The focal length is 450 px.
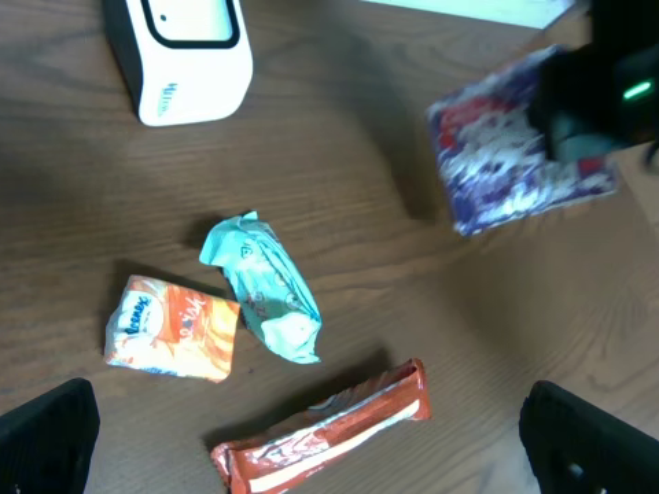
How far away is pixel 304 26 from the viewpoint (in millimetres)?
485

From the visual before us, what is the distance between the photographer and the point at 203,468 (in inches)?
10.90

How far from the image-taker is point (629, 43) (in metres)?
0.261

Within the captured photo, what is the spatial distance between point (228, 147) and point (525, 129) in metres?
0.239

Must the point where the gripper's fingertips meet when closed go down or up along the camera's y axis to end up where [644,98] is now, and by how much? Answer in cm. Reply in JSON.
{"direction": "up", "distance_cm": 11.1}

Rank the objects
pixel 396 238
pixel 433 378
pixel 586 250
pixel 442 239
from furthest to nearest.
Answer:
1. pixel 586 250
2. pixel 442 239
3. pixel 396 238
4. pixel 433 378

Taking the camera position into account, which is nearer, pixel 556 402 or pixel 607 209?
pixel 556 402

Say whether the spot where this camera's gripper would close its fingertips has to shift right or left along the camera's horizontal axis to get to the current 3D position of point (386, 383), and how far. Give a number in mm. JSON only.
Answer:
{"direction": "right", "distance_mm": 48}

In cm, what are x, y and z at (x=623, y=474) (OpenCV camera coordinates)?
(4.5, 3.4, 6.9)

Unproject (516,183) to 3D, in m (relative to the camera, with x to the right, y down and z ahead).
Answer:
(0.147, -0.050, 0.359)

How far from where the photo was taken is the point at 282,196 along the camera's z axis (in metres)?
0.387

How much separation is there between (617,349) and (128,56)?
2.146ft

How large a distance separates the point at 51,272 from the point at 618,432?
0.294 meters

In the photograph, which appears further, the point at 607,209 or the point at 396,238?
the point at 607,209

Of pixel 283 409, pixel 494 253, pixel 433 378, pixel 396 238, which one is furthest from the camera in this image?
pixel 494 253

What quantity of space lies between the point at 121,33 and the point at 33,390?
0.810ft

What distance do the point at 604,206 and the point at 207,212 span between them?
0.666 meters

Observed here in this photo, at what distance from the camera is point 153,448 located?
0.265 m

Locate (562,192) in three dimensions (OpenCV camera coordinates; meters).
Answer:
(0.177, -0.041, 0.348)

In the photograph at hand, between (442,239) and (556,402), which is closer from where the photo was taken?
(556,402)

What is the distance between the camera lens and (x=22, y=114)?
0.952ft

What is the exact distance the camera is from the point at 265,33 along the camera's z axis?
1.466 ft

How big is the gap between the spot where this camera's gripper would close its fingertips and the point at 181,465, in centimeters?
22.0

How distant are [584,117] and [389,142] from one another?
0.237 metres

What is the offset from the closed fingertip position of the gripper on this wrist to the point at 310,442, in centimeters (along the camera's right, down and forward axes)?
(-0.6, 9.3, 19.3)

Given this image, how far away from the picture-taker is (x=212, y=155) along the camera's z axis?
362 millimetres

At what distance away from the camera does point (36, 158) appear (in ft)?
0.937
